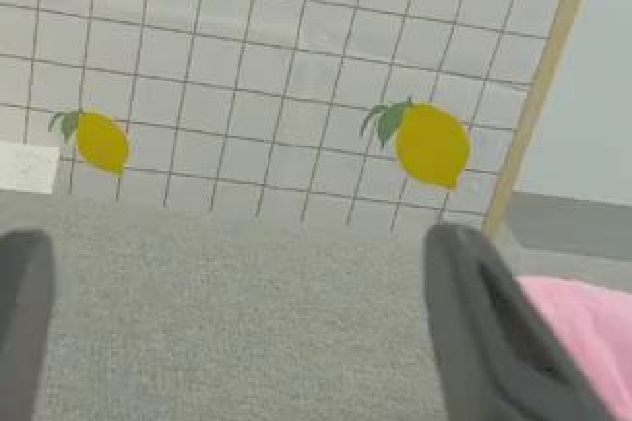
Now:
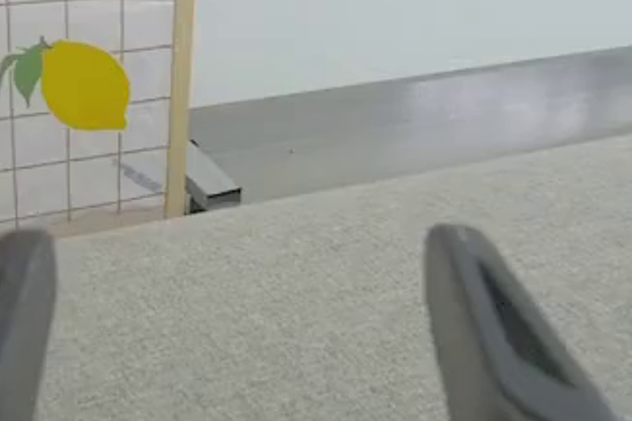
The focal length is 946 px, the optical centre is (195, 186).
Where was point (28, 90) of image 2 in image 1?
[385, 136]
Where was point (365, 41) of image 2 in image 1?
out of view
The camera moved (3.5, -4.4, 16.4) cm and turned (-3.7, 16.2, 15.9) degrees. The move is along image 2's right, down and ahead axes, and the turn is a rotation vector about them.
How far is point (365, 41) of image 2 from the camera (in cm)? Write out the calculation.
In image 1: out of view, so can't triangulate
Depth by eye ≈ 114.4 cm
